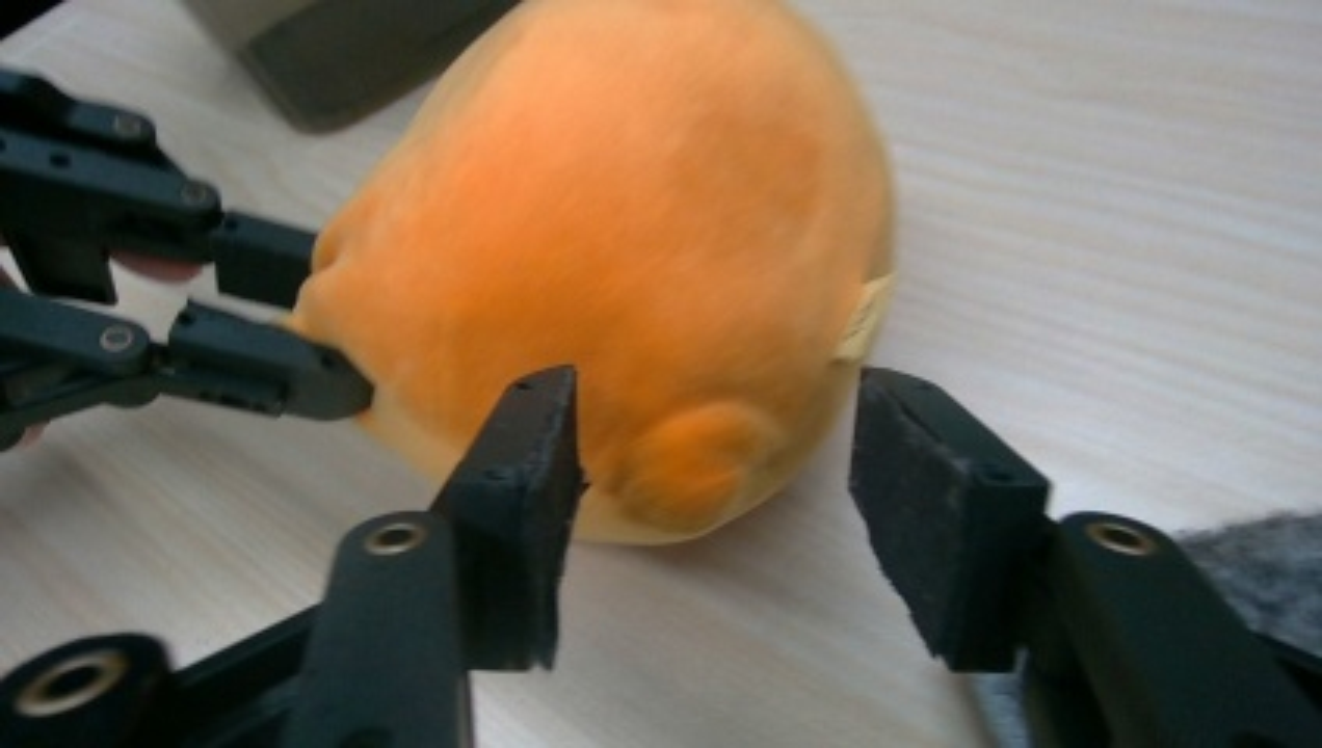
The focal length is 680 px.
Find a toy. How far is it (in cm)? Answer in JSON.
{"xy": [618, 216], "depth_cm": 12.3}
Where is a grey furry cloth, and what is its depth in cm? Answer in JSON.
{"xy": [1261, 556], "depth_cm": 13.5}
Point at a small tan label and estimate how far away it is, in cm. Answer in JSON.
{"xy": [874, 300], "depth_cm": 14.3}
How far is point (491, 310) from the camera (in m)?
0.124
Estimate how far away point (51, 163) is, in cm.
14.3
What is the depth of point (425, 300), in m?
0.125
